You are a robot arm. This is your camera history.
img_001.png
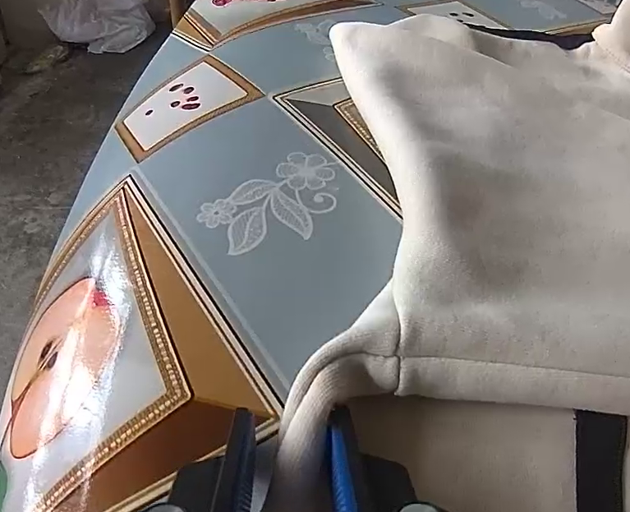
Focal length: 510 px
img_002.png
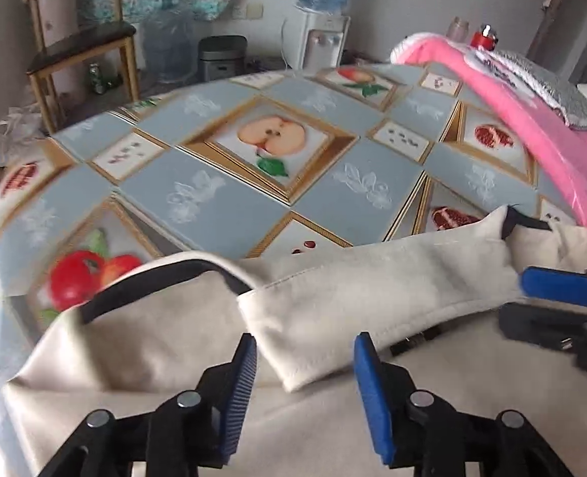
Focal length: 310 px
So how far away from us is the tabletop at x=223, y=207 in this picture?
9.3 in
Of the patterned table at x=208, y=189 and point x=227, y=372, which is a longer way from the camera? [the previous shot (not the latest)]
the patterned table at x=208, y=189
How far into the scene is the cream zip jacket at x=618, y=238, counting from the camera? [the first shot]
6.6 in
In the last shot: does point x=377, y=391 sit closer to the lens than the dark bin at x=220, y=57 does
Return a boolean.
true
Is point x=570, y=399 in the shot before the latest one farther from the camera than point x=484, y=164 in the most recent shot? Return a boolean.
false
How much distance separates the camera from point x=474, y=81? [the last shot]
18.0 in
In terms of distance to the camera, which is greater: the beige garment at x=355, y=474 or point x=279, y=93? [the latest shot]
point x=279, y=93
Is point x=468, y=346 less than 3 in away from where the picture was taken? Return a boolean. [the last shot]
false
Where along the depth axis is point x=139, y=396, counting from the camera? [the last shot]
5.1 in
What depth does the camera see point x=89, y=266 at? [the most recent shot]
7.5 in
